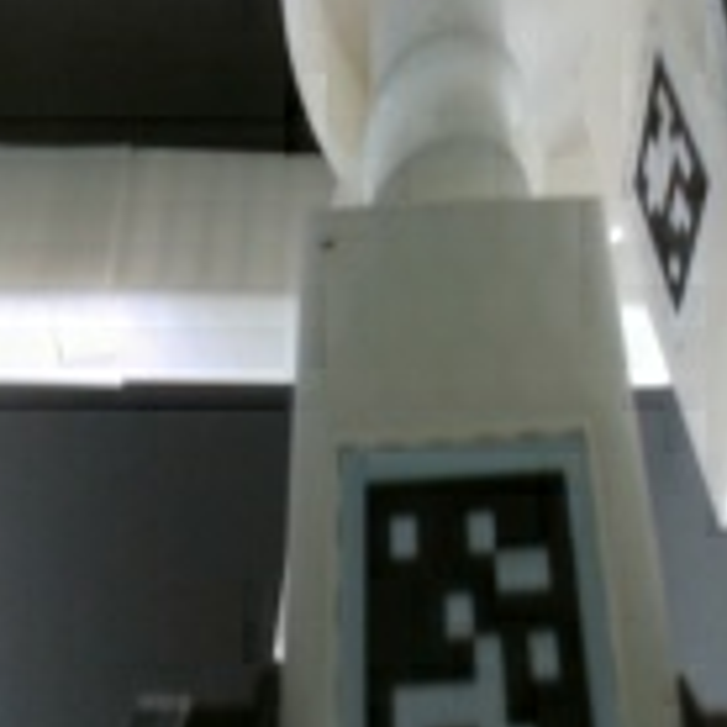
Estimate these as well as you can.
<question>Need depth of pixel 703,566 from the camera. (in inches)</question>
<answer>12.9</answer>
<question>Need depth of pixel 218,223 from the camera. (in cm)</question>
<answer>22.3</answer>
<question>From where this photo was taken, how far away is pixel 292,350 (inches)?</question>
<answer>8.8</answer>
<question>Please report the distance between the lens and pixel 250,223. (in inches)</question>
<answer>8.8</answer>
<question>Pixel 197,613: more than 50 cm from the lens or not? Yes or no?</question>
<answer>no</answer>
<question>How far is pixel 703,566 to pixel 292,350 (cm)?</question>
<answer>19.2</answer>
